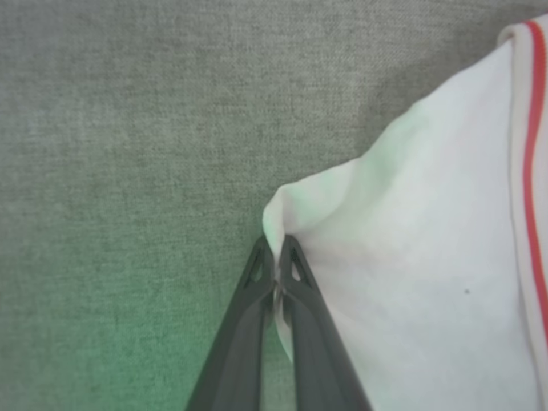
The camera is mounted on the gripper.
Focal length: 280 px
### What depth does the camera see pixel (67, 234) at? Measure in cm. Roughly is fine.
9 centimeters

### Any idea how far pixel (67, 234) is from pixel (466, 66)? Measure in cm. Roughly is fine.
15 centimeters

### What's the camera depth reading for pixel (65, 296)? Measure in cm. Roughly is fine.
9 centimeters

### What's the camera depth reading for pixel (466, 66)? Measure in cm. Roughly is fine.
10 centimeters

### Estimate the camera's range to pixel (218, 286). Measure in cm. Roughly is fine.
9 centimeters

### What's the distance from my viewpoint to pixel (109, 371)? Measure in cm. Roughly is fine.
9 centimeters

### Check whether the distance from the camera to pixel (36, 120) is below 21 centimeters. Reply YES or NO.
YES

